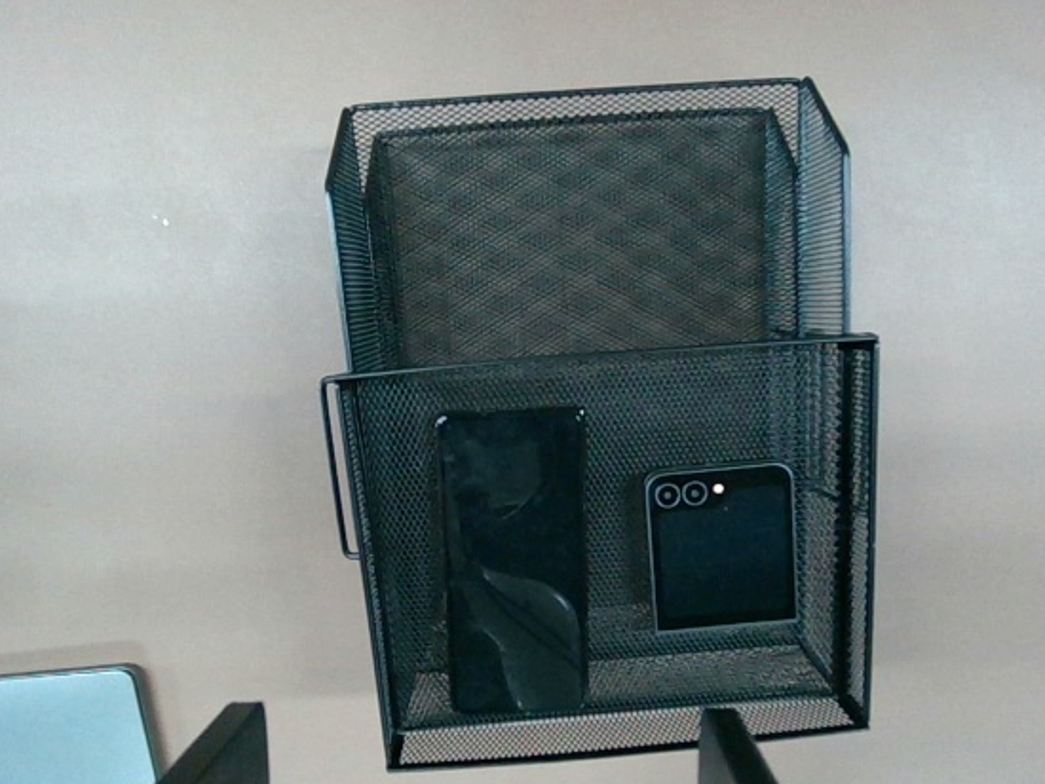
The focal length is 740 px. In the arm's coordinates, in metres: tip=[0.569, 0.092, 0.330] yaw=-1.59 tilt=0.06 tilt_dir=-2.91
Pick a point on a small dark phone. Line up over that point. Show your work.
Small dark phone: at (510, 464)
Going straight down, the gripper lands at: (506, 514)
Gap right in the picture ≈ 0.002 m
Gap up in the picture ≈ 0.025 m
Picture right, in the arm's axes = (cos(yaw), sin(yaw)) = (cos(-1.59), sin(-1.59)) = (-0.019, -1.000)
Picture up, in the arm's axes = (-sin(yaw), cos(yaw)) = (1.000, -0.019)
Move = gap right * picture right + gap up * picture up = 0.002 * (-0.019, -1.000) + 0.025 * (1.000, -0.019) = (0.025, -0.002) m
Target = tip + move = (0.569, 0.092) + (0.025, -0.002) = (0.594, 0.090) m
Distance to move = sqrt(0.025^2 + (-0.002)^2) = 0.025 m
Lined up to begin with (within 0.02 m)? 0.025 >= 0.02, so no
